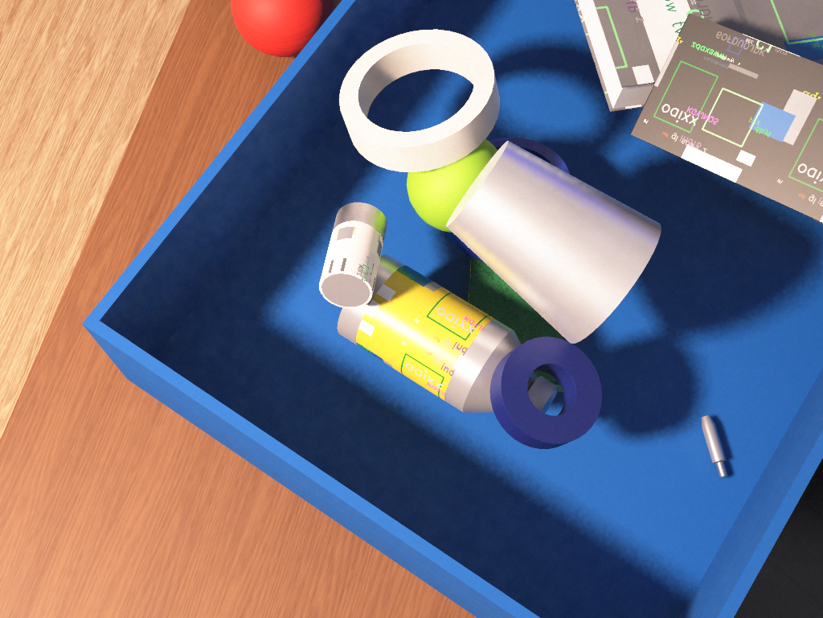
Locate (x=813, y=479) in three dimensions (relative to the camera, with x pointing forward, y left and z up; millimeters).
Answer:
(780, -269, -114)

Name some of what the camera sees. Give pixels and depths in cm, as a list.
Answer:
- bottle [436,339]: 72.0 cm
- battery [354,256]: 70.3 cm

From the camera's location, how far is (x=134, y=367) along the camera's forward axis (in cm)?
71.3

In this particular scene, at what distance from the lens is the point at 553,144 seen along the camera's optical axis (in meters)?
0.858

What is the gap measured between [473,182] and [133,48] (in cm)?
109.7

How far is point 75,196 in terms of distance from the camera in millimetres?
1607

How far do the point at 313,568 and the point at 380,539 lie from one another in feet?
0.256

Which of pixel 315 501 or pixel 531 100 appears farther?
pixel 531 100

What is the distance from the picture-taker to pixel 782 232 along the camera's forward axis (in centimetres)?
83.6

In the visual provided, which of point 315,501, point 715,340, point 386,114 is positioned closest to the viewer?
point 315,501

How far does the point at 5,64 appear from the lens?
1.675m

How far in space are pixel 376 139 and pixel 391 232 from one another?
0.398 ft

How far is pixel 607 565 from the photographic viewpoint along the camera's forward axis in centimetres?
75.7

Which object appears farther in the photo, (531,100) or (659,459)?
(531,100)

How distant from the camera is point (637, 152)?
2.808 ft

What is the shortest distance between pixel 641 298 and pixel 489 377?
0.162 metres

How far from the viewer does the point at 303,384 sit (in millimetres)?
796

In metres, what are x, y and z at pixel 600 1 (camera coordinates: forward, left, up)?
(0.764, -0.124, 0.201)
